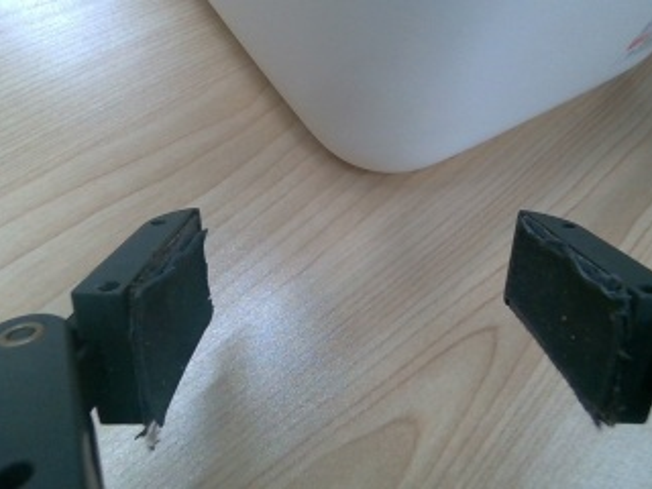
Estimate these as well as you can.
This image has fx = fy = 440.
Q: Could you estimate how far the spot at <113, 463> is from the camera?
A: 11.7 centimetres
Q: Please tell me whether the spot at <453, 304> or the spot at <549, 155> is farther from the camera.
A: the spot at <549, 155>
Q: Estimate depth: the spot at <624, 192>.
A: 17.5 centimetres
